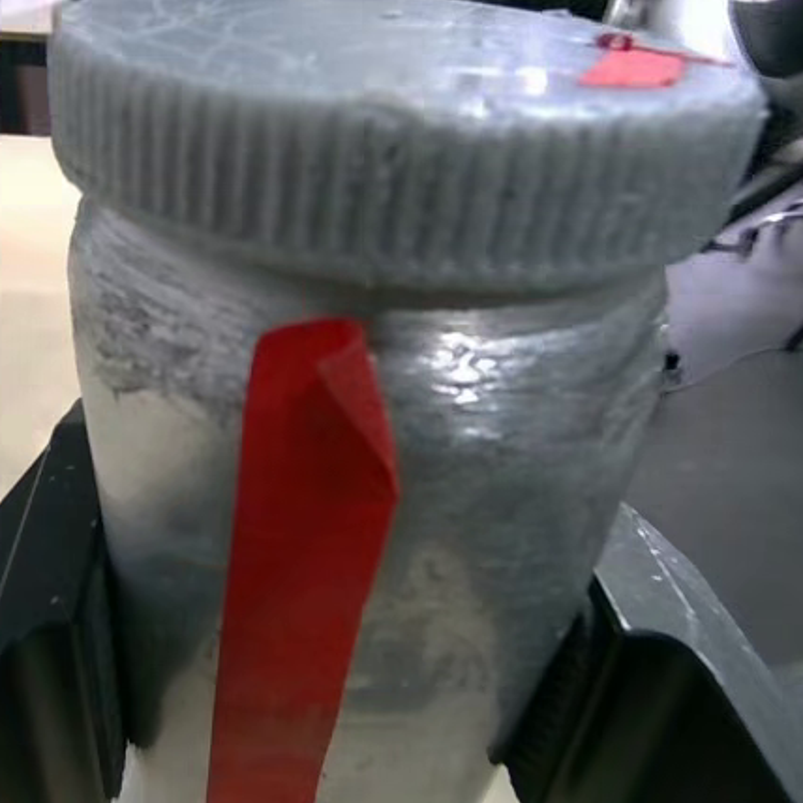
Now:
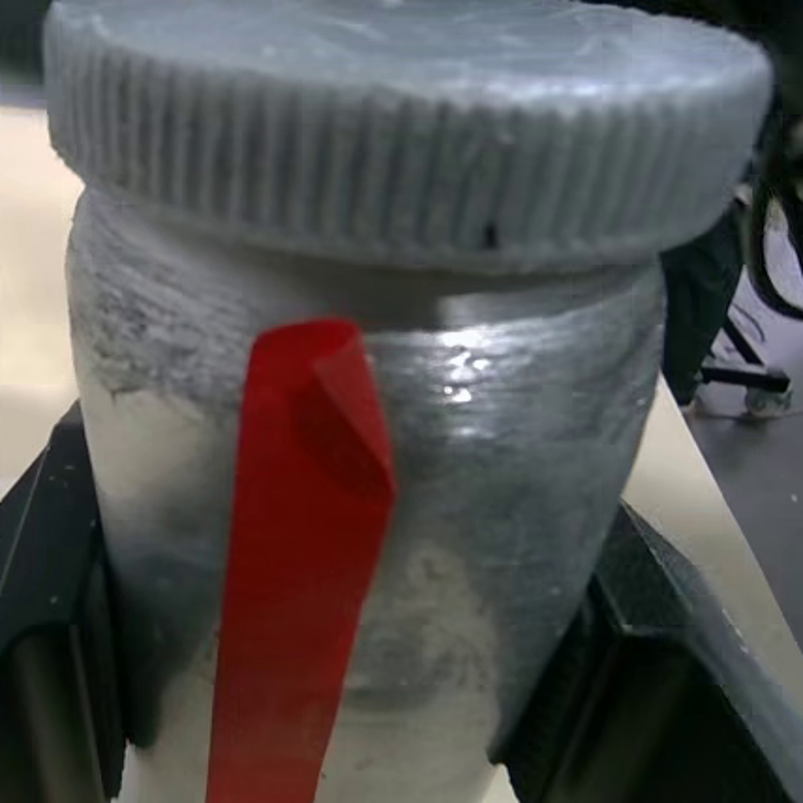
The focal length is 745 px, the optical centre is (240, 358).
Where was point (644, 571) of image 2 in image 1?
on the gripper
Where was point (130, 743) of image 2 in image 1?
on the gripper
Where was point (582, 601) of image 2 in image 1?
on the gripper
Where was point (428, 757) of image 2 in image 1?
on the gripper
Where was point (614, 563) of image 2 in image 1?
on the gripper
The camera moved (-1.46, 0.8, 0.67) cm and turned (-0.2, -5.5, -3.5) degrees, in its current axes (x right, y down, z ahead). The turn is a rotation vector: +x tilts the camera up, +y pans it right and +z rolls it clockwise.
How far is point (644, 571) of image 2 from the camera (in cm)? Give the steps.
Match in image 1: it moves with the camera, so can't triangulate
Depth by eye: about 6.3 cm
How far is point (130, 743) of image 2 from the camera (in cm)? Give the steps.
Match in image 1: it moves with the camera, so can't triangulate
Depth by eye: about 7.4 cm
